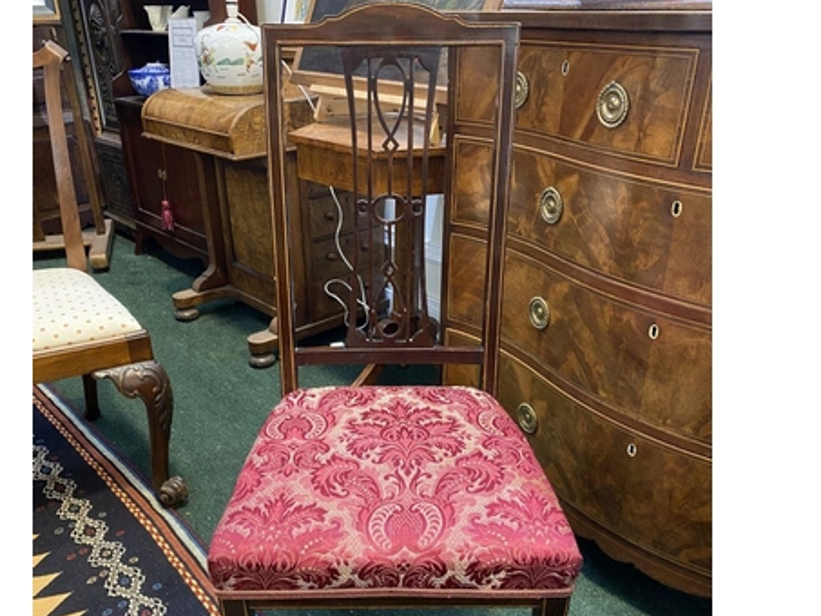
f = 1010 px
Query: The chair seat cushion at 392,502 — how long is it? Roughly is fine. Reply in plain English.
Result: Roughly 0.4 m at its longest.
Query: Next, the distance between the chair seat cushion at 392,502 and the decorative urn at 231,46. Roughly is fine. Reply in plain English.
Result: That's roughly 1.5 m.
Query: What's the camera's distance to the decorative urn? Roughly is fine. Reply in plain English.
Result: Depth: 2.3 m.
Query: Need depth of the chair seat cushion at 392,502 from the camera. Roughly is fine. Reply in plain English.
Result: About 1.2 m.
